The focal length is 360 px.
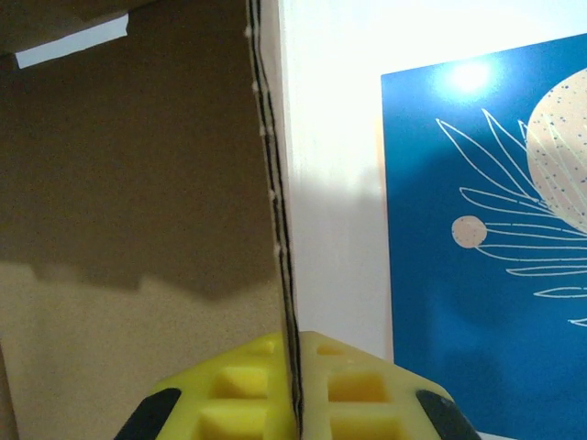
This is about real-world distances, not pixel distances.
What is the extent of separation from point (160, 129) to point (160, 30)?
0.029 m

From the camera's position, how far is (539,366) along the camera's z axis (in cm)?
37.5

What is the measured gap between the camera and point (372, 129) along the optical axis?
0.434 meters

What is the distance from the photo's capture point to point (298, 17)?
463mm

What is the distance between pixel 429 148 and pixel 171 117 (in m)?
0.361

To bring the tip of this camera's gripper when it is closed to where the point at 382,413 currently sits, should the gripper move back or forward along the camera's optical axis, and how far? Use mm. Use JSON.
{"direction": "back", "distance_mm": 36}

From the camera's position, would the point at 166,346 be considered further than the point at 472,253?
No

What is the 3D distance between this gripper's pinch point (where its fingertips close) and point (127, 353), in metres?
0.062

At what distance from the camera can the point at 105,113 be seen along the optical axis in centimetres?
11.3

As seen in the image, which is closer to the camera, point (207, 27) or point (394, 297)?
point (207, 27)

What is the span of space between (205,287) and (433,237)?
357mm

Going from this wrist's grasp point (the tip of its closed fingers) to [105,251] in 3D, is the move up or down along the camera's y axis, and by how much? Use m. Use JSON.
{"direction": "up", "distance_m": 0.023}

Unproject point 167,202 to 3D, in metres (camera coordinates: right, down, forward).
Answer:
(-0.038, -0.005, 0.110)

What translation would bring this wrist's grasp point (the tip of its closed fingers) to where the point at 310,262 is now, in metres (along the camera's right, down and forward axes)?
(0.024, 0.023, 0.385)

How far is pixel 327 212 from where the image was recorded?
18.30 inches

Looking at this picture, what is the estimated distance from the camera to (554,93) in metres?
0.355

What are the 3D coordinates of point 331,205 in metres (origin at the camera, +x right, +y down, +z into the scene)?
(0.051, -0.018, 0.462)

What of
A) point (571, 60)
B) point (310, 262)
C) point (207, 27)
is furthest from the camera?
point (310, 262)

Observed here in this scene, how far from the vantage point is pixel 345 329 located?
1.525 feet

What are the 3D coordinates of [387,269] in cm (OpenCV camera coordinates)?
(11.6, 6.1, 43.7)

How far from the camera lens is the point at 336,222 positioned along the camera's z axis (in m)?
0.461

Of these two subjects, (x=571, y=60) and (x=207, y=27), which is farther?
(x=571, y=60)

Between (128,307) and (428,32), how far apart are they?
42.4cm

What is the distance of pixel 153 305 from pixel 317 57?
1.384ft

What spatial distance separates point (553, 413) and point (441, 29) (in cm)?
42.7

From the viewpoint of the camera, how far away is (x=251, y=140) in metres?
0.102

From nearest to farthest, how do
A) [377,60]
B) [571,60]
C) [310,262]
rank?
[571,60]
[377,60]
[310,262]
